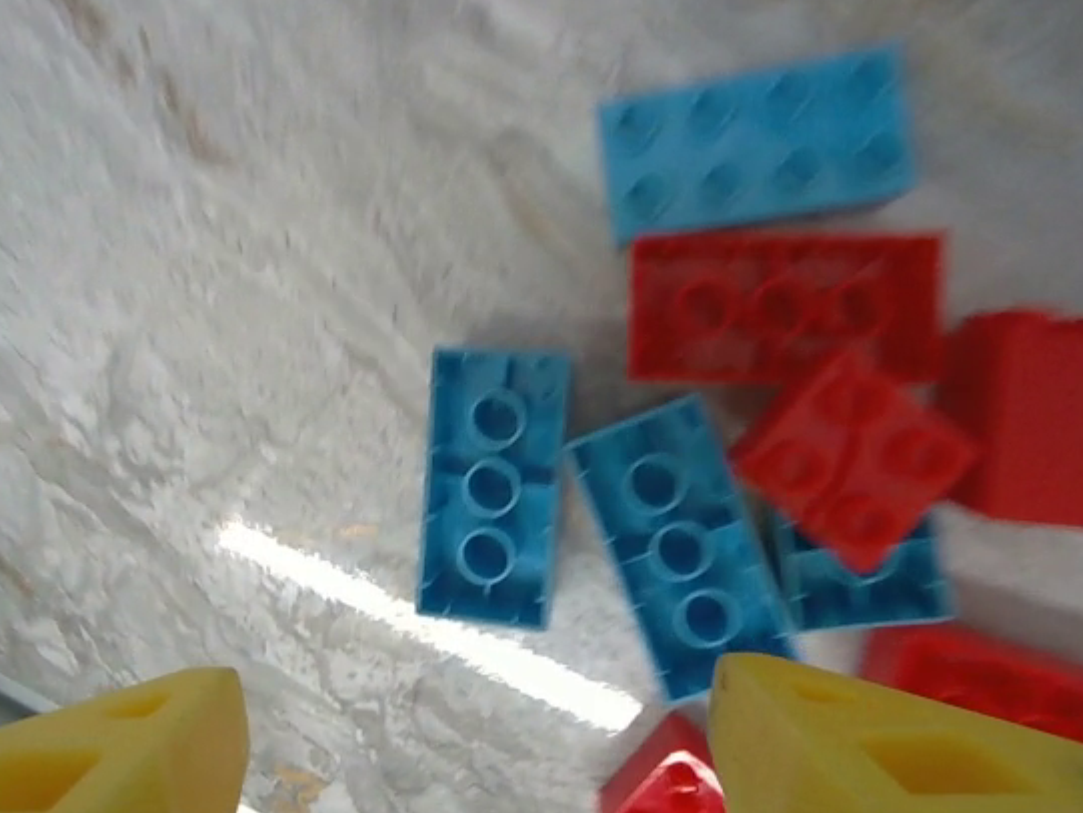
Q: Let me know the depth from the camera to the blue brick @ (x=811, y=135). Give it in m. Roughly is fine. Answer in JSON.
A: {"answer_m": 0.17}
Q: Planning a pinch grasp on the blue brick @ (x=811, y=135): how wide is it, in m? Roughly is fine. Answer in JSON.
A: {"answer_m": 0.03}
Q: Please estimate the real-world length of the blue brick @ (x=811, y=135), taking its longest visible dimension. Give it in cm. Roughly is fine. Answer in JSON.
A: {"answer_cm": 6}
